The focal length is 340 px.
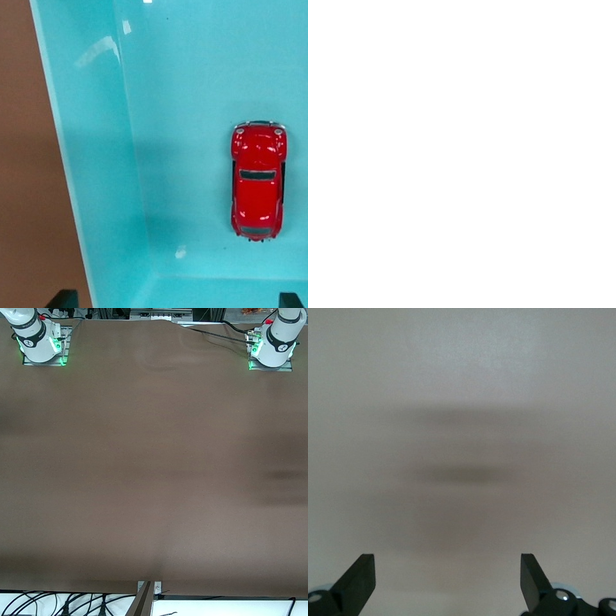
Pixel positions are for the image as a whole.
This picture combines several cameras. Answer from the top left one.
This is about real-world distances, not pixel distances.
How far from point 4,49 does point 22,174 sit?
0.413ft

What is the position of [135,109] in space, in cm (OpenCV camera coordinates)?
(-1.6, -4.1, 32.4)

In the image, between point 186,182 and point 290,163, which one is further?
point 186,182

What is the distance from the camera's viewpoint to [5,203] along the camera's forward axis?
40.2 centimetres

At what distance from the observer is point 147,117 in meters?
0.322

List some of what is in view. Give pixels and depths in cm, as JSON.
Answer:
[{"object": "rounded roof", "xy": [257, 198], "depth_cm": 27.1}]

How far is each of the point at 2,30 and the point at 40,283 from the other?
276 millimetres

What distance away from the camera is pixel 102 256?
27.7 cm

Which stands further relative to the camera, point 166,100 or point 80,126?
point 166,100

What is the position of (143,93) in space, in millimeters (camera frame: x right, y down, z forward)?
(-9, -55, 319)

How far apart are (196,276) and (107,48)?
23.3 centimetres

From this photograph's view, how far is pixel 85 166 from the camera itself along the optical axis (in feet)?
0.864

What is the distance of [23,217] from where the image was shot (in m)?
0.399

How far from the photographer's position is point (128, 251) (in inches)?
12.35

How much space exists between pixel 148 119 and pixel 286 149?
12.7 cm

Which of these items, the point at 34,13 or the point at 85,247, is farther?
the point at 85,247

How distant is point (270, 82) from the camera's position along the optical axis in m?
0.280

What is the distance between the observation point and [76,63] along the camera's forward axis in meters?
0.260
